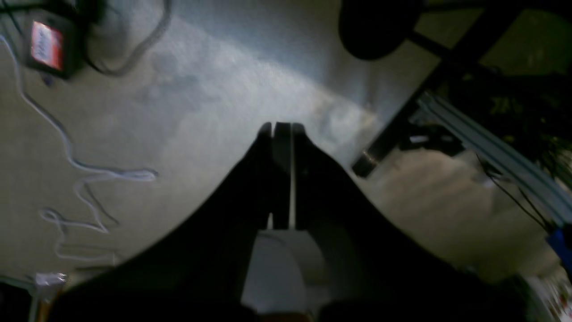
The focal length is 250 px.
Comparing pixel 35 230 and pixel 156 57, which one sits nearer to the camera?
pixel 156 57

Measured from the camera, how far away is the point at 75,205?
0.313 m

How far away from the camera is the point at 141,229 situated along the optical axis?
1.161 feet

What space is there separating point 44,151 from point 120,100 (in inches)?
4.48

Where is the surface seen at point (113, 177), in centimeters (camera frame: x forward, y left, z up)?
(29.4, 20.9, -1.9)

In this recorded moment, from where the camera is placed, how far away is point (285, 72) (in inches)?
9.61

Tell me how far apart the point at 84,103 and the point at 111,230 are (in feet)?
0.651

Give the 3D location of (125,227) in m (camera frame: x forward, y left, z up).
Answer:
(0.348, 0.230, -0.095)

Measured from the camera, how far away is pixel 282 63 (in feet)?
0.781

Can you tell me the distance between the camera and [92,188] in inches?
11.81

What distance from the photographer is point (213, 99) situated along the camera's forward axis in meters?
0.252

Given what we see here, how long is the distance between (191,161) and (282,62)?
0.513 feet

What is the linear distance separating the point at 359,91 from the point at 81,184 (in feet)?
1.132

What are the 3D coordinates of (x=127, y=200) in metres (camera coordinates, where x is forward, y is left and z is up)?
(0.318, 0.207, -0.051)

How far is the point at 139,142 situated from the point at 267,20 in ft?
0.614

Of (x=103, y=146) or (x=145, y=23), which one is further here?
(x=103, y=146)

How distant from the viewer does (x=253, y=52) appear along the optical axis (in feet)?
0.748

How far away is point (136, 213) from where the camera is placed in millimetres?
334

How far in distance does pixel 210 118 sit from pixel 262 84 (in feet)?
0.222

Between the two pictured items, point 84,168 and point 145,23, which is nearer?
point 145,23

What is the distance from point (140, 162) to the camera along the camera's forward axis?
0.936 ft
